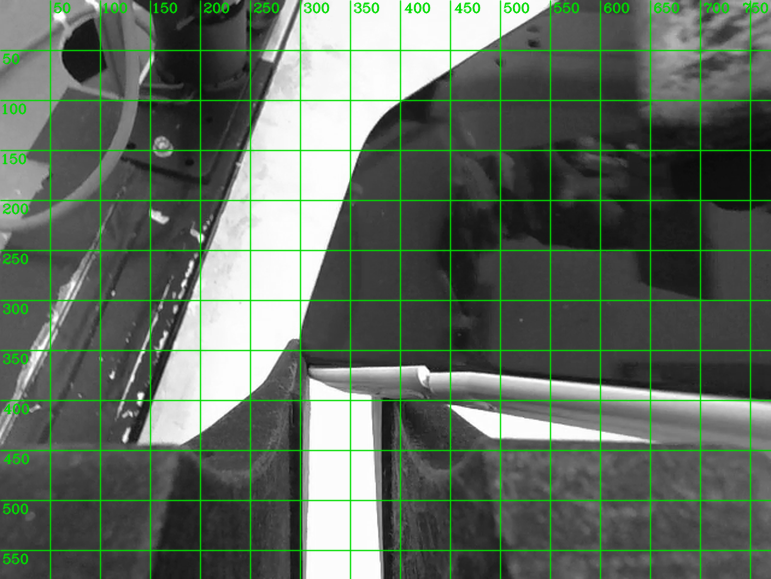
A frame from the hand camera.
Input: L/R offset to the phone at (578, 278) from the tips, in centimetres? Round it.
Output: From here, 3 centimeters right.
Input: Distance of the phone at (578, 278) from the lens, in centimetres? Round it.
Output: It's about 6 centimeters away.
